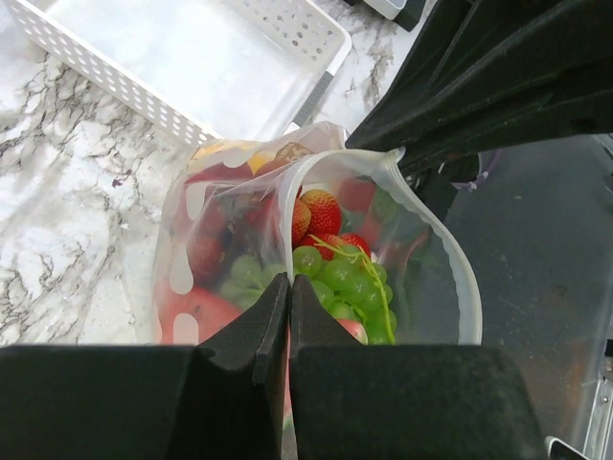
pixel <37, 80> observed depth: 37.6 cm
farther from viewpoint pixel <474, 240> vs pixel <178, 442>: pixel <474, 240>
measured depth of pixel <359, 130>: 16.4 cm
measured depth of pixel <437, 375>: 3.1 cm
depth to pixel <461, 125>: 13.7 cm
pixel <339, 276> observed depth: 22.3 cm
